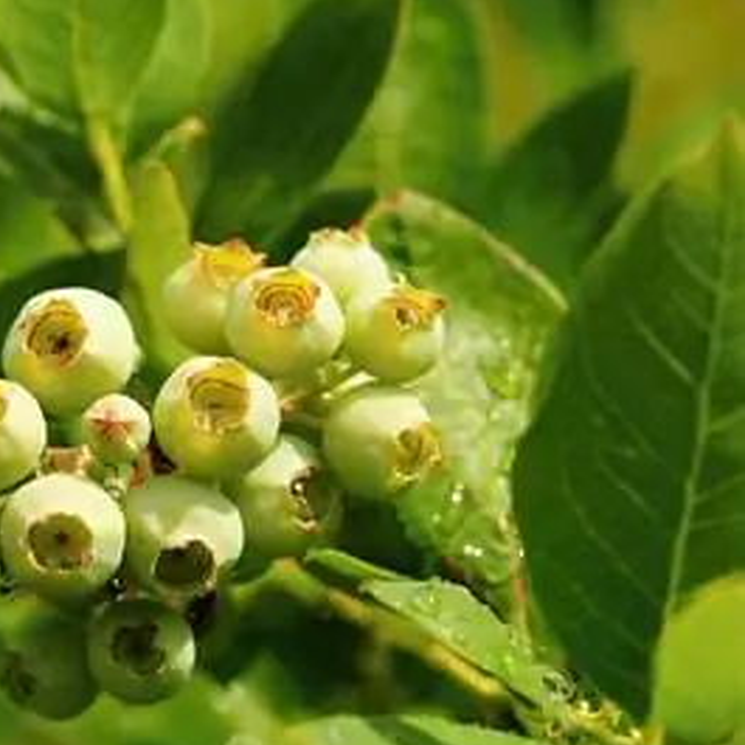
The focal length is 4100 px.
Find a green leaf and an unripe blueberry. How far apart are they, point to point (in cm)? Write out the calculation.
Green leaf: at (470, 378), depth ≈ 36.0 cm
Unripe blueberry: at (71, 350), depth ≈ 33.5 cm
Gap in the image plane ≈ 3.5 cm
Depth gap = 36.0 - 33.5 = 2.5 cm
Total distance = √(gap in the image plane² + depth gap²) = √(3.5² + 2.5²) = 4.3 cm
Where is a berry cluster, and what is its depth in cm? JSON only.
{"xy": [170, 459], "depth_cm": 33.6}
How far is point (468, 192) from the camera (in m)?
0.418
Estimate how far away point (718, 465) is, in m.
0.313
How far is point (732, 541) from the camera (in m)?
0.317
